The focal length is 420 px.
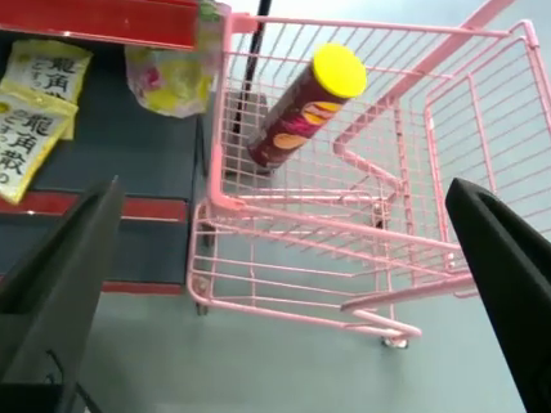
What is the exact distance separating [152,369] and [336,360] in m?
0.488

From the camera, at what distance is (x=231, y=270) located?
1120 millimetres

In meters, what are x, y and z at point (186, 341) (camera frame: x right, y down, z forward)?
(-0.234, 0.352, 1.082)

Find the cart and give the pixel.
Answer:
(394,252)

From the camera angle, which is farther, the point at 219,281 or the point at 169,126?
the point at 219,281

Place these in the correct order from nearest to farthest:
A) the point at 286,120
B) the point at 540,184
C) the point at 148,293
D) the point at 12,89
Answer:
the point at 286,120 → the point at 12,89 → the point at 148,293 → the point at 540,184

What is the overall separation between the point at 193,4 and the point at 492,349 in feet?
4.324

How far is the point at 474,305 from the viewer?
1312 millimetres

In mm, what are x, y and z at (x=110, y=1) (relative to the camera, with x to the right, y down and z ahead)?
(-125, -154, 309)

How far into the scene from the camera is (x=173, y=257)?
103.7cm

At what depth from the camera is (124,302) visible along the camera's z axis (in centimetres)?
107.4

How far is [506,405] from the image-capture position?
48.43 inches

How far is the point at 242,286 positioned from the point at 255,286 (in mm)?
36

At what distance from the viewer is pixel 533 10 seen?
1.944 m

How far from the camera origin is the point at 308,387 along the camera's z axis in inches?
43.98

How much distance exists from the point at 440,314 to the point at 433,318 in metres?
0.030

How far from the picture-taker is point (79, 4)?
308 millimetres

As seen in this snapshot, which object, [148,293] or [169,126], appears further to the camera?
[148,293]
